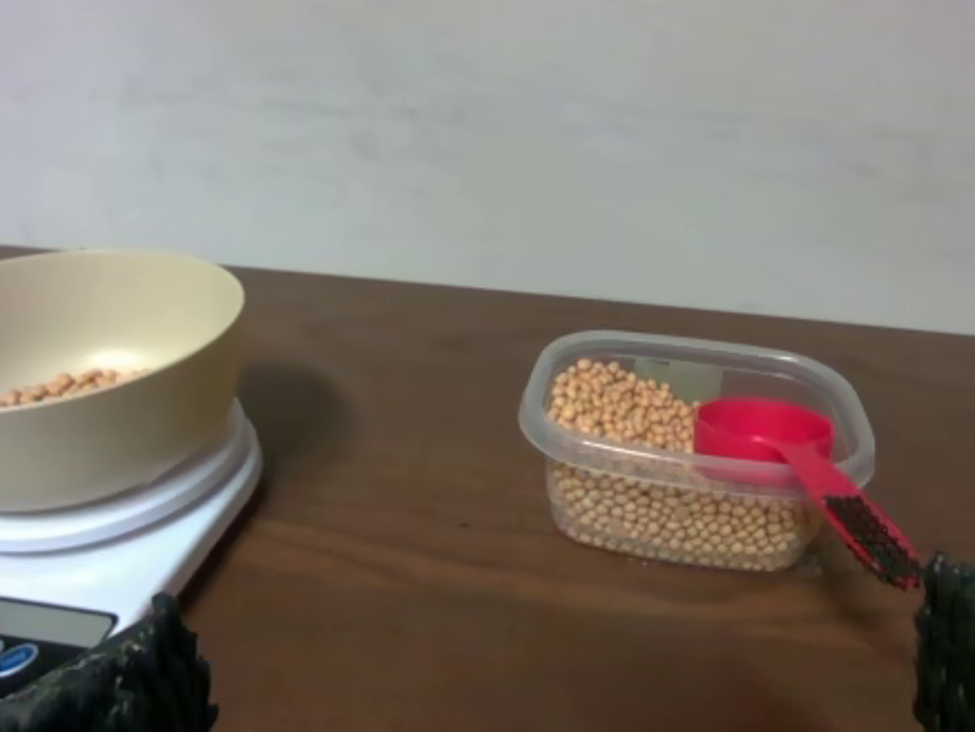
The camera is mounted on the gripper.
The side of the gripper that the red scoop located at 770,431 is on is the right.
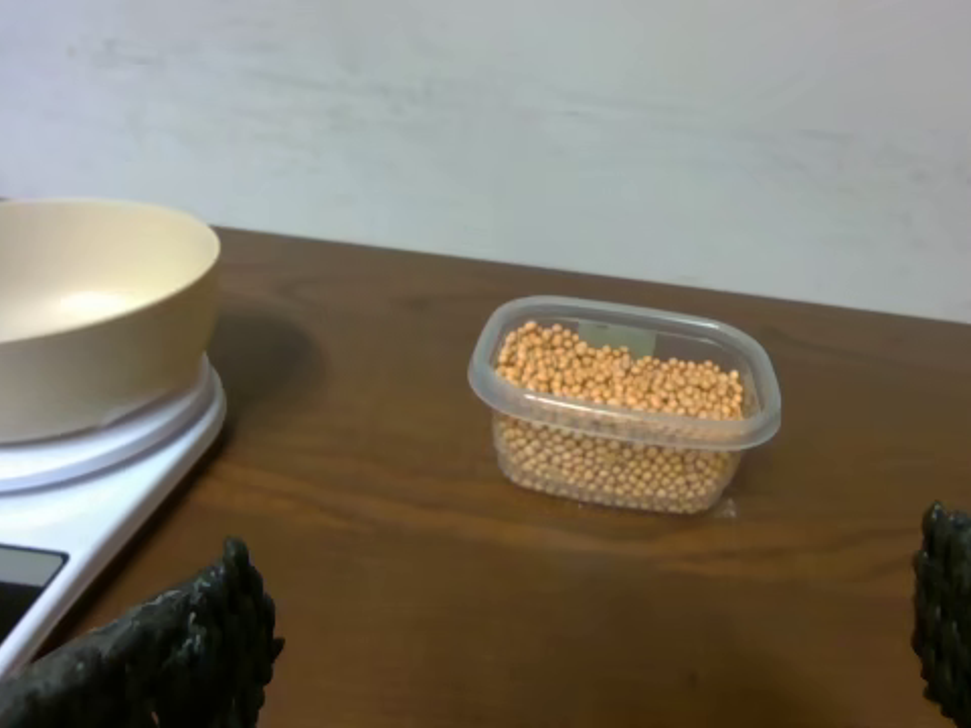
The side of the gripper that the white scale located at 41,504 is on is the left.
